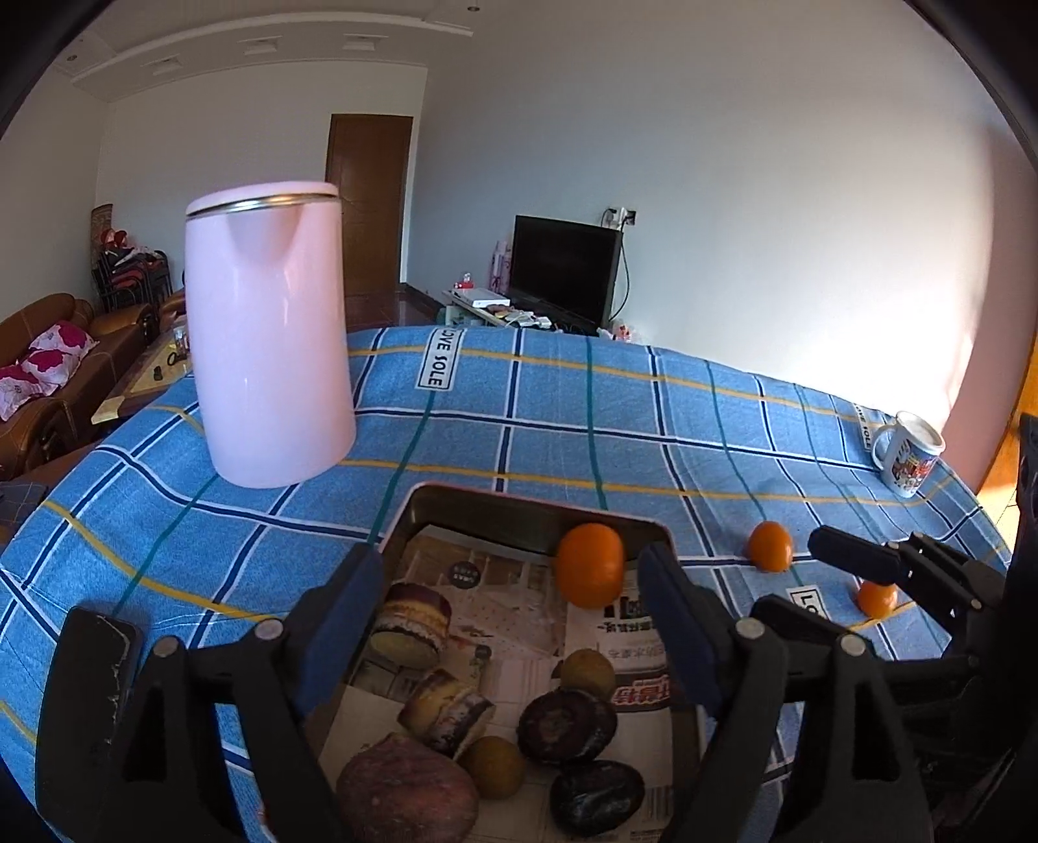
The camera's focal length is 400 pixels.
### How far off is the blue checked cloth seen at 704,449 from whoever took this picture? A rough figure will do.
It's roughly 38 cm from the lens.

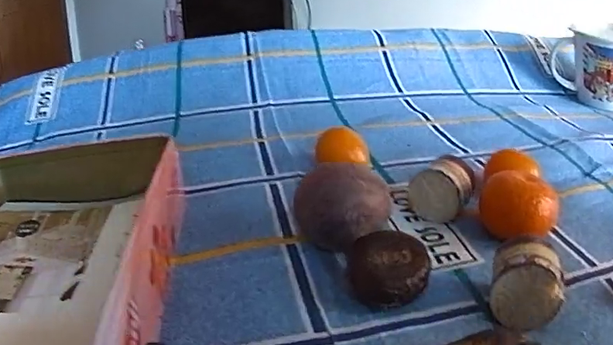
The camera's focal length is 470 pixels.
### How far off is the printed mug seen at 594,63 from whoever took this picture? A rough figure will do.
It's roughly 48 cm from the lens.

